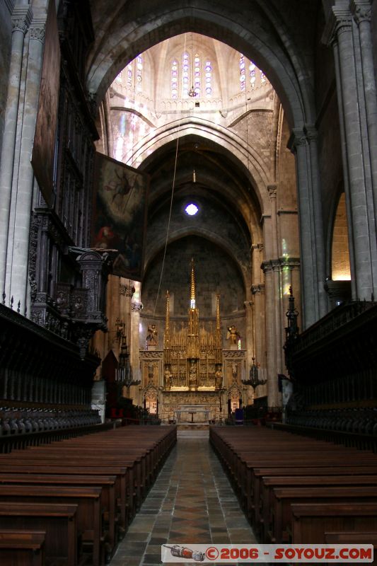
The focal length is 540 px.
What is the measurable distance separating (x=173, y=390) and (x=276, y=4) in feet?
73.9

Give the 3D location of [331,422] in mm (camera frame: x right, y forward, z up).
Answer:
(2705, 10148, -2631)

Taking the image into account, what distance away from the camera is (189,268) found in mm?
39750

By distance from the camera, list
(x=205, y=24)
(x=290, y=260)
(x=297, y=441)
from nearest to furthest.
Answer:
(x=297, y=441)
(x=205, y=24)
(x=290, y=260)

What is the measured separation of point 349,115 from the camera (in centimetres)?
1166

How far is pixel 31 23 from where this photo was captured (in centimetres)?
1171

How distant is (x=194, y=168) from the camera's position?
109 feet

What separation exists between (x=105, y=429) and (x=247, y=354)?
68.5 ft

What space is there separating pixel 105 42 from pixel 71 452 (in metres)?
16.8

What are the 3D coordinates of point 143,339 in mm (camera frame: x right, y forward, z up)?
(-3115, 37469, -3930)

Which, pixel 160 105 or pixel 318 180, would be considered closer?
pixel 318 180

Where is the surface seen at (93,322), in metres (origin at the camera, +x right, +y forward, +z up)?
(-2.40, 13.58, -1.01)

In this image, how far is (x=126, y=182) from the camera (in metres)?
18.7

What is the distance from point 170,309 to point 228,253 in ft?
19.2

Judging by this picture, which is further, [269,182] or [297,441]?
[269,182]

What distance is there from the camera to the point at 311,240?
16469mm

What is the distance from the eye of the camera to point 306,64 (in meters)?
18.0

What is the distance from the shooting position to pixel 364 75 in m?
11.7

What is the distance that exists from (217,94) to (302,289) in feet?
55.2

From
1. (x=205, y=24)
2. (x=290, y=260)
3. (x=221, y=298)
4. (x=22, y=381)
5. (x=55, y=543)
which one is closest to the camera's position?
(x=55, y=543)

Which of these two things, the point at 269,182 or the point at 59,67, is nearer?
the point at 59,67

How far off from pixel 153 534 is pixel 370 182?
8800 mm

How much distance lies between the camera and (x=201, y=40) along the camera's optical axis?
97.7 ft
